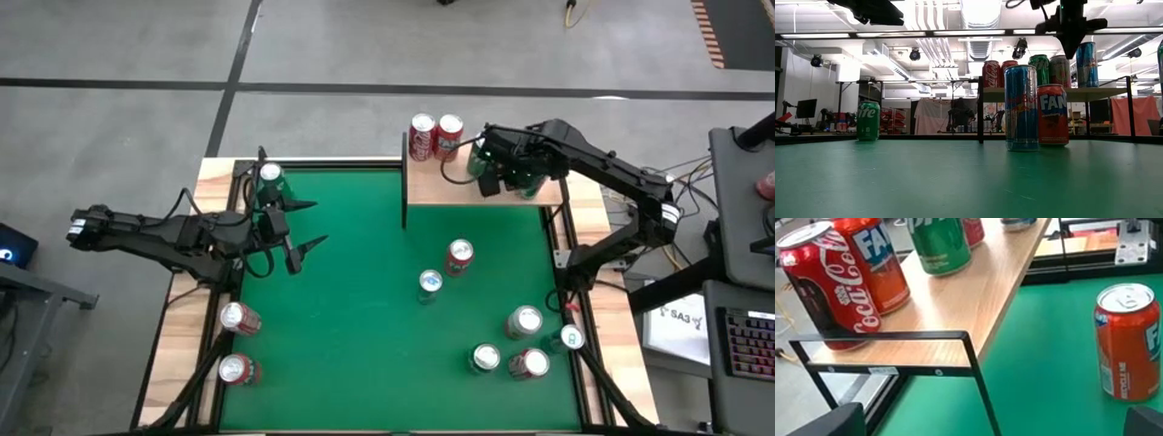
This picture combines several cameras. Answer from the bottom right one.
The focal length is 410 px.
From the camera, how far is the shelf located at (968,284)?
About 48.0 cm
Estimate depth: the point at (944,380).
About 58.6 cm
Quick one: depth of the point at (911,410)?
About 55.2 cm
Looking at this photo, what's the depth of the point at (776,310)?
About 320.3 cm
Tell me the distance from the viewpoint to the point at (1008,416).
About 49.5 cm
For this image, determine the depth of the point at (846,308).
About 39.6 cm
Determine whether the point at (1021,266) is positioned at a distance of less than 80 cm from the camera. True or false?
True
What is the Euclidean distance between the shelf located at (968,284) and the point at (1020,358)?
About 15.9 cm
